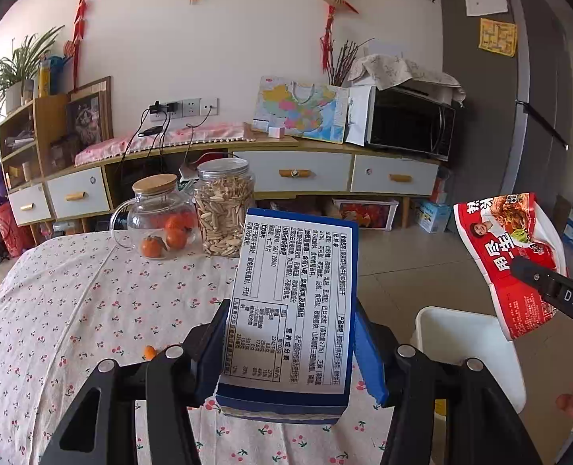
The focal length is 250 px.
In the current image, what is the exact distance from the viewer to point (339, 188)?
3.272 ft

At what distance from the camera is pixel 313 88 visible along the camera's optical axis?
0.977 metres

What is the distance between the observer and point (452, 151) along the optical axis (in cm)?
105.3

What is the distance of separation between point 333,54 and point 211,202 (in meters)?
1.017

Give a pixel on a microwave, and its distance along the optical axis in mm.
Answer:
[411,121], 839 mm

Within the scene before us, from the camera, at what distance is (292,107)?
3.276 feet

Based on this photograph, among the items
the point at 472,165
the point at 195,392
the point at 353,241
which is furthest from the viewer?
the point at 472,165

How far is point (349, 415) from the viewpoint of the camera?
0.183 metres

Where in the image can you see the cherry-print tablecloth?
[77,299]

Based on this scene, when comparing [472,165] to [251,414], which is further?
[472,165]

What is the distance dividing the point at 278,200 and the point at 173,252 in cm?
68.6

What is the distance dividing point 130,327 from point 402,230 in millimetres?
1228

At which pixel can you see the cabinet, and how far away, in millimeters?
(296, 172), 928 millimeters

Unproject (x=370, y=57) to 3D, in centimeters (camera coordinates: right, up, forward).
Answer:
(31.0, 66.4, 70.6)

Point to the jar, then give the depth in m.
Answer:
(224, 208), 0.370 m

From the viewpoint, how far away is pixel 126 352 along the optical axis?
22.2cm

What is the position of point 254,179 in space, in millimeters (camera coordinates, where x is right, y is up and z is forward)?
(-53, 89, 399)

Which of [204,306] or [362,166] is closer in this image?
[204,306]

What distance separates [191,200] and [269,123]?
74.0 cm

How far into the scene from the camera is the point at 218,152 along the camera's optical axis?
0.823 meters

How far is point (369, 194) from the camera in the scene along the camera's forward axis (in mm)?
1040

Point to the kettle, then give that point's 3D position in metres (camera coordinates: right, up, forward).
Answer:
(159, 220), at (-0.213, 0.022, 0.370)

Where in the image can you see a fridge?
[534,101]
